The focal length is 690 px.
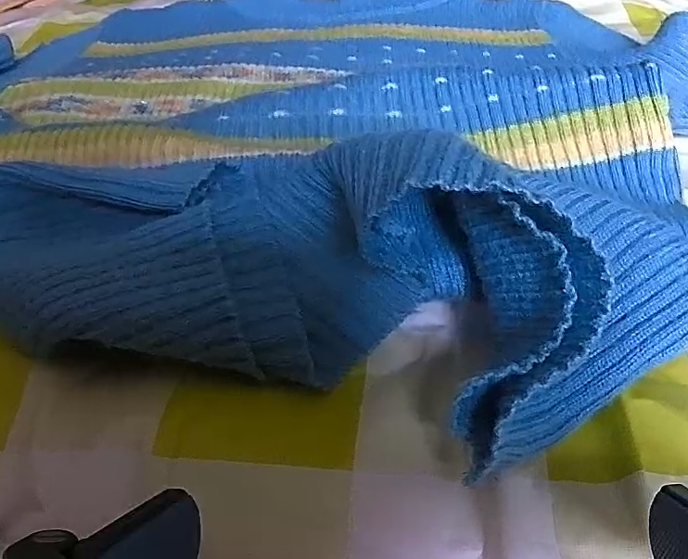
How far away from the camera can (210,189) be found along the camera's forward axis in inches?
9.13

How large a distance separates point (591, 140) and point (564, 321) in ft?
0.442

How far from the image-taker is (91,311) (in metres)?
0.196

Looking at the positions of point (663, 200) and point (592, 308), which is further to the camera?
point (663, 200)

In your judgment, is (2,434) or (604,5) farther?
(604,5)

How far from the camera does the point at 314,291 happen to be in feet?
0.644

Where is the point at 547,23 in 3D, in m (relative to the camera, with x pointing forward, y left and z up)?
(0.387, -0.119, 0.157)

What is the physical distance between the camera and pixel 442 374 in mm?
196

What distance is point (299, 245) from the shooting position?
8.08 inches

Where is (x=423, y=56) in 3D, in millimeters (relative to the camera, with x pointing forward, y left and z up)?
(361, -41, 122)

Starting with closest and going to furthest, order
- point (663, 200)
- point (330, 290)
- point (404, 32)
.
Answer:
point (330, 290)
point (663, 200)
point (404, 32)

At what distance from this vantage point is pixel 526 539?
0.154m

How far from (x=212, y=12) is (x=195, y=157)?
0.218 m

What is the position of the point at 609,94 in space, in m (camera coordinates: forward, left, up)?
(0.257, -0.105, 0.076)

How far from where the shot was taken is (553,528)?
0.154 m

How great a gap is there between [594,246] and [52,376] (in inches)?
6.50

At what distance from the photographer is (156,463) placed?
178mm

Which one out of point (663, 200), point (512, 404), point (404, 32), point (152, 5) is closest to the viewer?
point (512, 404)

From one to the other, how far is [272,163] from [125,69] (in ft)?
0.562

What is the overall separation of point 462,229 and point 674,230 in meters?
0.070

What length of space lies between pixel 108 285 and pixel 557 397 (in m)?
0.132

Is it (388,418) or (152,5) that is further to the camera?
(152,5)

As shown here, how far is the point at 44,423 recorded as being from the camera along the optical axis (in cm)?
19.3
